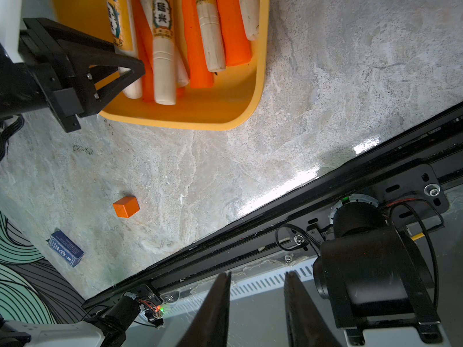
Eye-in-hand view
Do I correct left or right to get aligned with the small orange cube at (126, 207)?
left
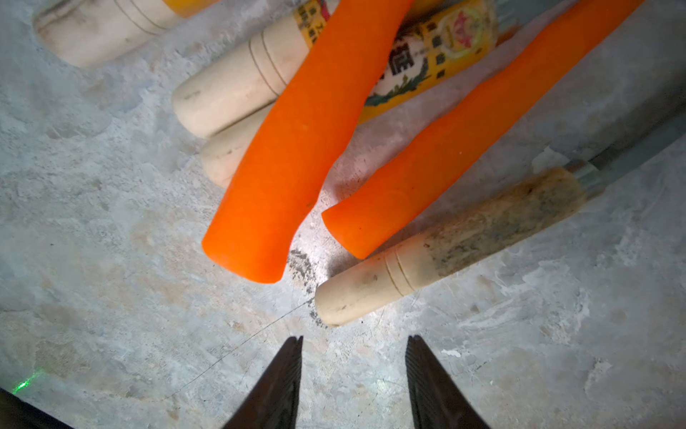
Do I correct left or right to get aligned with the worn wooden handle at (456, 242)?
right
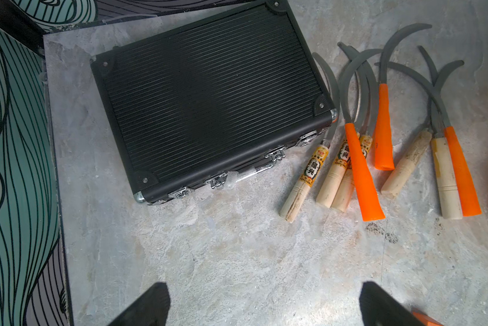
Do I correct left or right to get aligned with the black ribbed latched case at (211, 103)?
left
